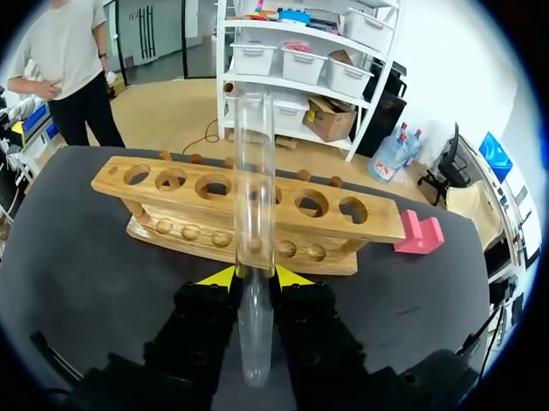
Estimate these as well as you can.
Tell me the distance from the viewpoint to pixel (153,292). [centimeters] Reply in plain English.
It's about 12.9 cm away.
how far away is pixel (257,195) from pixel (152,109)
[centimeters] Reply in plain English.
That's roughly 254.8 cm.
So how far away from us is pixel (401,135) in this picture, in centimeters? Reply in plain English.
About 118.1 cm from the camera.
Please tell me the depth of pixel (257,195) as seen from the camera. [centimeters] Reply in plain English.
The depth is 9.3 cm.
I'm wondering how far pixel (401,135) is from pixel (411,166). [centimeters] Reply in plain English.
About 87.4 cm.
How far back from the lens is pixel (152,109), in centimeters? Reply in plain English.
The depth is 172.9 cm.
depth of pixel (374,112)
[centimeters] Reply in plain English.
Depth: 125.8 cm.
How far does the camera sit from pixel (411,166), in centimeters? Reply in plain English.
Around 177.1 cm.
